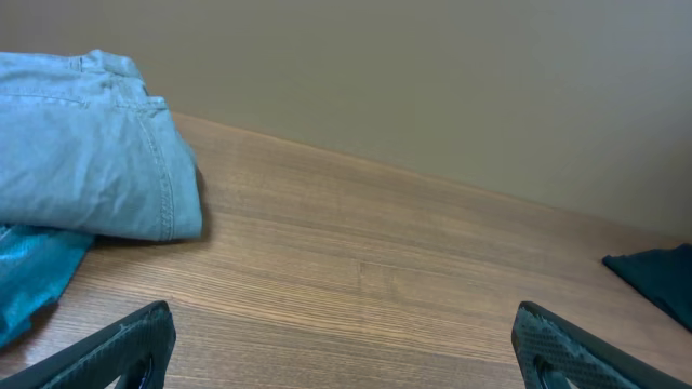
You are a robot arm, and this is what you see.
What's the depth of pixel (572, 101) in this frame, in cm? ~58.2 cm
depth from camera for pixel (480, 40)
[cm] ~52.9 cm
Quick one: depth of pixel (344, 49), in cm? ~53.0 cm
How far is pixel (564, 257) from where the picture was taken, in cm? ~52.6 cm
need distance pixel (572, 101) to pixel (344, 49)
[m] ~0.390 m
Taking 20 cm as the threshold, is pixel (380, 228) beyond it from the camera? yes
